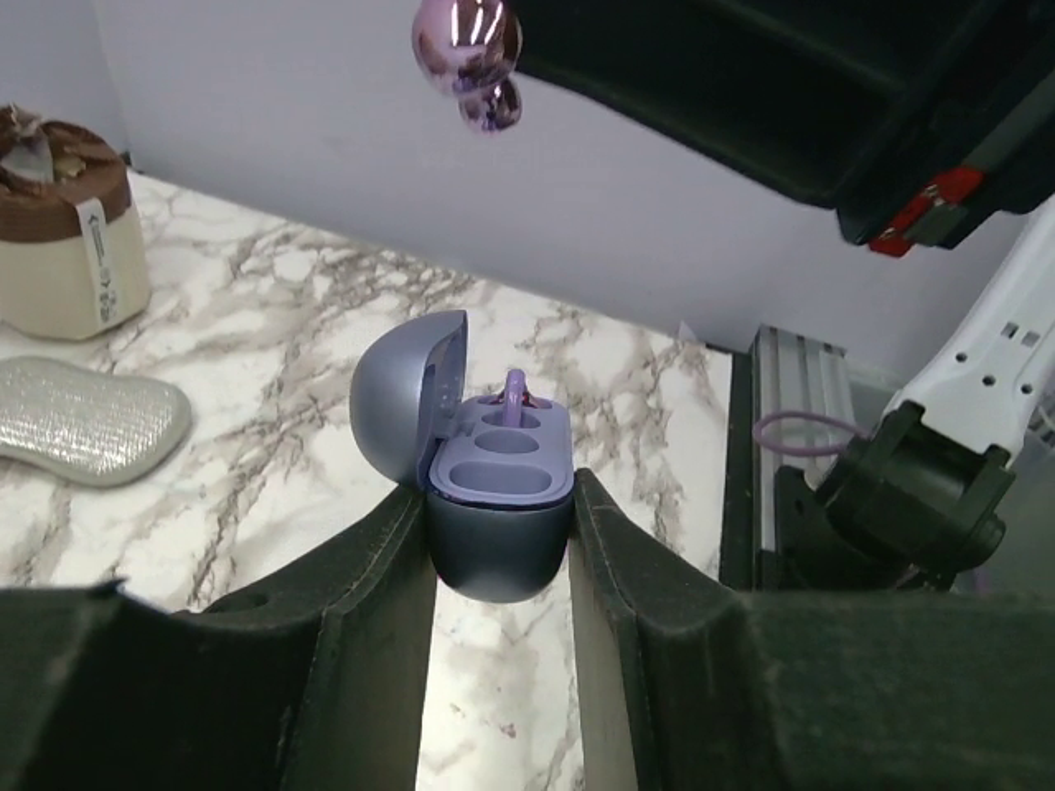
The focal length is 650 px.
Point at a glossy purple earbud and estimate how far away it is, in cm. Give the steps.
Pixel: (467, 40)
Edges: (419, 65), (515, 65)
Size in the image = 515 − 419 = 96 px
Physical size ≈ 1.6 cm
Distance = focal length × physical size ÷ size in the image = 650 × 1.6 ÷ 96 = 10.8 cm
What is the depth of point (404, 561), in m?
0.10
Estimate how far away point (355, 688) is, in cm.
7.9
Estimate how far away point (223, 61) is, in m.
0.65
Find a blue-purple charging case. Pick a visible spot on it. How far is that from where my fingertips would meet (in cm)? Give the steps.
Where the fingertips would meet: pixel (504, 485), depth ≈ 14.9 cm
Blue-purple charging case: pixel (497, 482), depth ≈ 12.0 cm
Forward = object depth − fingertip depth = 12.0 − 14.9 = -2.9 cm
Right of the fingertips ≈ 0.0 cm
Down from the fingertips ≈ -0.4 cm
Total distance = √(forward² + right² + down²) = √((-2.9)² + 0.0² + (-0.4)²) = 2.9 cm
